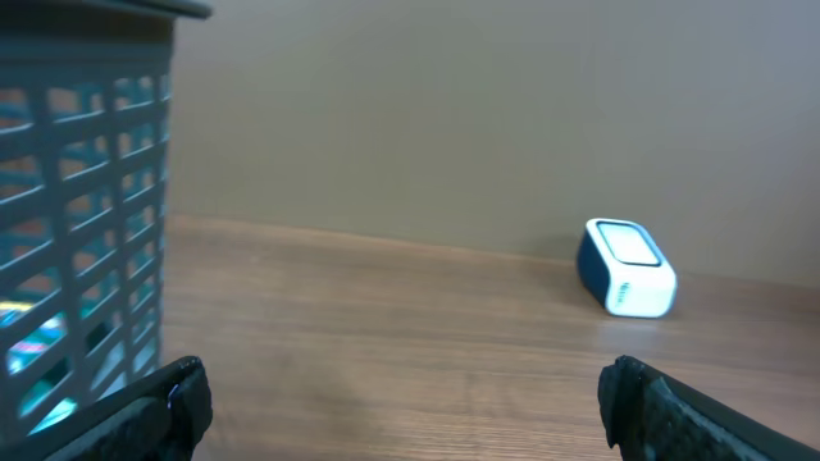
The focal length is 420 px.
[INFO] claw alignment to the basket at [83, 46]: 11.5 cm left and 6.7 cm up
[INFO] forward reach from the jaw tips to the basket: 8.8 cm
